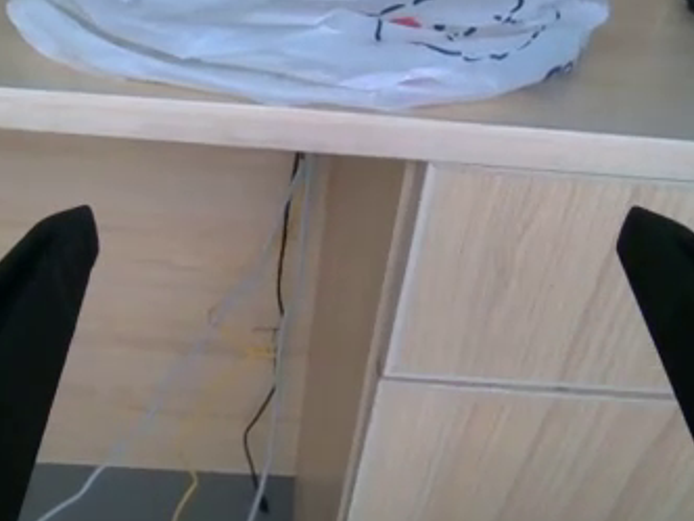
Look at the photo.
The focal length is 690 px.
Operator: Is the distance from the camera to the surface at (534,212) smaller than the distance from the camera to the surface at (440,421)?
A. No B. Yes
Robot: B
Operator: Tell me which of the surface at (230,270) and the surface at (350,335) sits nearer to the lens.
A. the surface at (230,270) B. the surface at (350,335)
Robot: B
Operator: Depth reading at the surface at (178,65)?
A. 472 mm B. 260 mm
Robot: B
Operator: Out of the surface at (145,513) and the surface at (471,187), which is closer in?
A. the surface at (471,187) B. the surface at (145,513)
Robot: A
